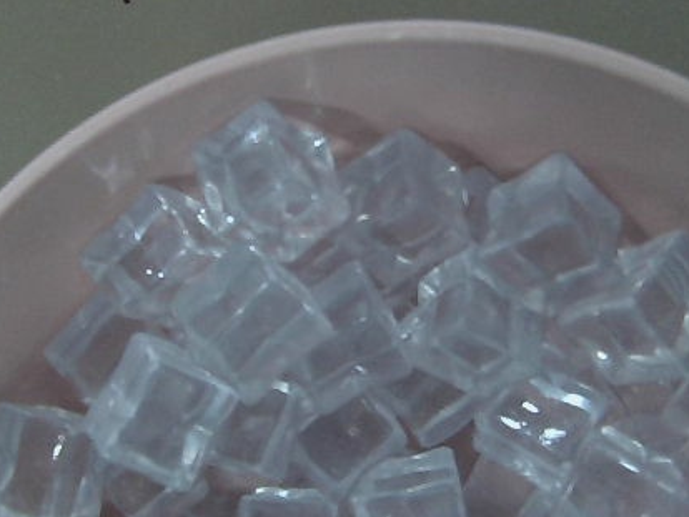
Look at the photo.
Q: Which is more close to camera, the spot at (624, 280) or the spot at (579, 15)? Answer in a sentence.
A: Comparing the spot at (624, 280) and the spot at (579, 15), the smaller distance from the camera belongs to the spot at (624, 280).
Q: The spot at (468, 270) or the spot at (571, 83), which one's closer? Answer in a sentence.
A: Between the spot at (571, 83) and the spot at (468, 270), the one closer to the camera is the spot at (571, 83).
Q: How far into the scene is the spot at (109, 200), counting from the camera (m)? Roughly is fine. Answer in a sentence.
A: The distance from the camera to the spot at (109, 200) comes out to 0.16 meters.
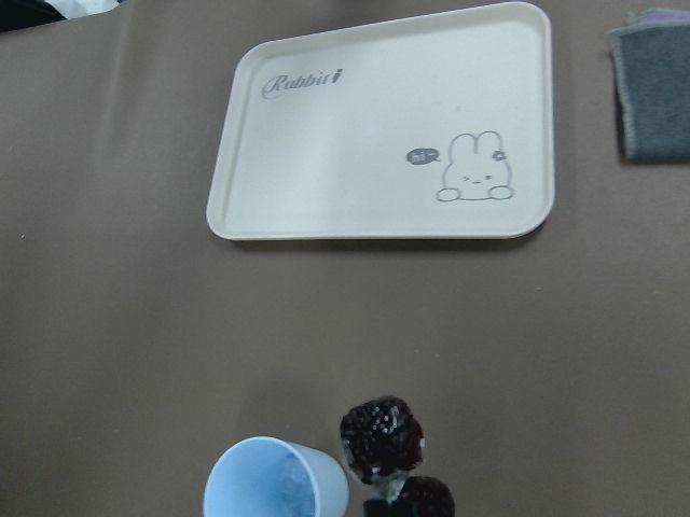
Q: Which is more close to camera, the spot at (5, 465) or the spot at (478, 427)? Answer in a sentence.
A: Comparing the spot at (5, 465) and the spot at (478, 427), the smaller distance from the camera belongs to the spot at (478, 427).
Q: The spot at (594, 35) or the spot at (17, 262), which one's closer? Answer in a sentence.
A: Between the spot at (17, 262) and the spot at (594, 35), the one closer to the camera is the spot at (594, 35).
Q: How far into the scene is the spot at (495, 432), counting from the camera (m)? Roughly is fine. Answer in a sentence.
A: The distance from the camera to the spot at (495, 432) comes out to 0.34 meters.
